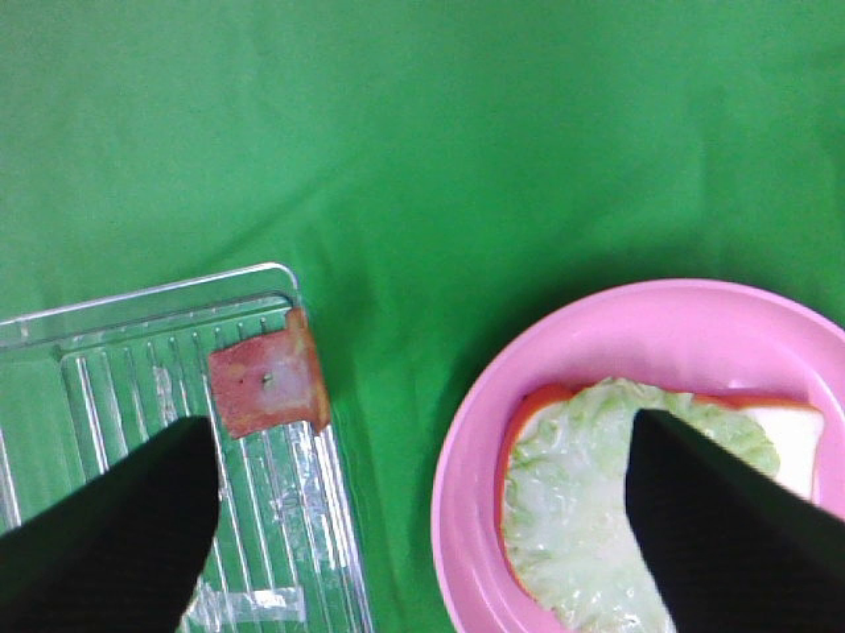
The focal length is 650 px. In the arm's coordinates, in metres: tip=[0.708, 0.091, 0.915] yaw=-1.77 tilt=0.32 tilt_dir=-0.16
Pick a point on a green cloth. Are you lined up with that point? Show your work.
Green cloth: pixel (458, 168)
Spot straight below the gripper: (415, 336)
Error right in the image: about 0.018 m
Error up in the image: about 0.080 m
Image right, in the arm's axes = (cos(yaw), sin(yaw)) = (cos(-1.77), sin(-1.77)) = (-0.198, -0.980)
Image up, in the arm's axes = (-sin(yaw), cos(yaw)) = (0.980, -0.198)
Move = error right * image right + error up * image up = 0.018 * (-0.198, -0.980) + 0.080 * (0.980, -0.198) = (0.075, -0.033) m
Target = tip + move = (0.708, 0.091) + (0.075, -0.033) = (0.783, 0.058) m
Length of the move = sqrt(0.075^2 + (-0.033)^2) = 0.082 m
Lined up (within 0.02 m)? 0.082 >= 0.02, so no
